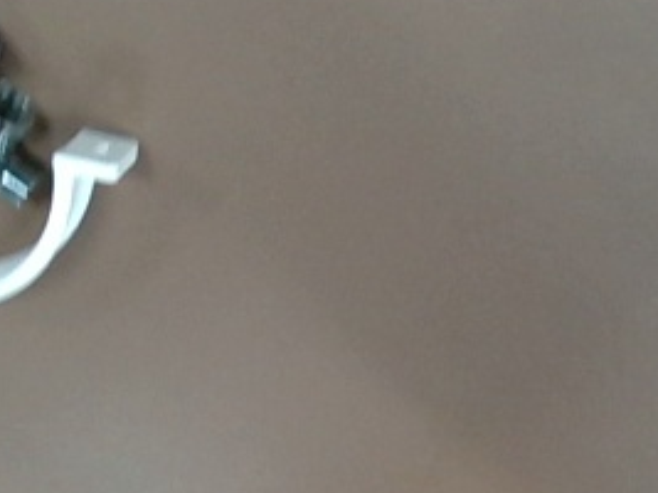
Q: How far away from the viewer does the spot at (311, 375) sit, in cm? Digits only.
A: 44.5
Q: Distance, the spot at (449, 442) to the spot at (405, 289), in cm? Digits only.
A: 8.9
Q: How far is the spot at (513, 208) from where the picture was taken, in cm? Digits only.
A: 38.5
